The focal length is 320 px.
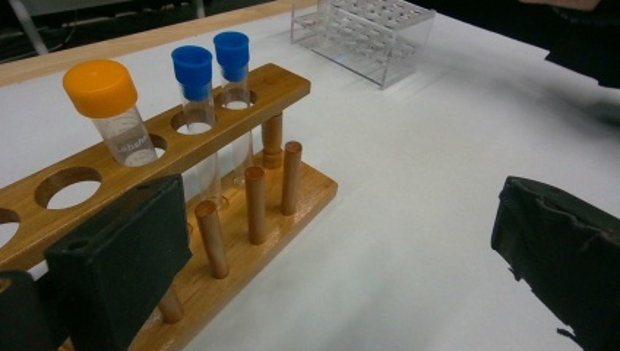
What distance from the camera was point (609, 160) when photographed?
307 millimetres

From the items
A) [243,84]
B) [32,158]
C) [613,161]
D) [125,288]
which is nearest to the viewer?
[125,288]

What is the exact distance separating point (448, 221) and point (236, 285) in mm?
160

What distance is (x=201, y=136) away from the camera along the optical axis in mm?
152

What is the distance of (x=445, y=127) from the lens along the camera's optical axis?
325mm

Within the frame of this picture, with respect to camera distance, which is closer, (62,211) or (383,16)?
(62,211)

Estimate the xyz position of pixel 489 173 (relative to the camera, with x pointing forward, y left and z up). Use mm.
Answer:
(281, -159, 2)

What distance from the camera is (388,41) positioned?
332 millimetres

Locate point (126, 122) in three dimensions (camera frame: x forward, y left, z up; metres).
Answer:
(0.118, 0.069, 0.020)

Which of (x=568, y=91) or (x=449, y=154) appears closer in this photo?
(x=449, y=154)

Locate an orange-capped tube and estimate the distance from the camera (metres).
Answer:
(103, 88), 0.106 metres

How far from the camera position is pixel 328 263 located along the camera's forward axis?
0.21m

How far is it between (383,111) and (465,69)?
0.17 m

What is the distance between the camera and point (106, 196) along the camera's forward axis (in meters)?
0.12

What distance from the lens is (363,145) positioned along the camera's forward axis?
0.29 m

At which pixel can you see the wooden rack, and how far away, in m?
(284,82), 0.194 m

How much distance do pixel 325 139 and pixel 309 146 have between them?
0.02m

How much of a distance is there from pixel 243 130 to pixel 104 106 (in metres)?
0.07

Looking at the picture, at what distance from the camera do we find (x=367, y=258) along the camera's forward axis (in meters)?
0.21
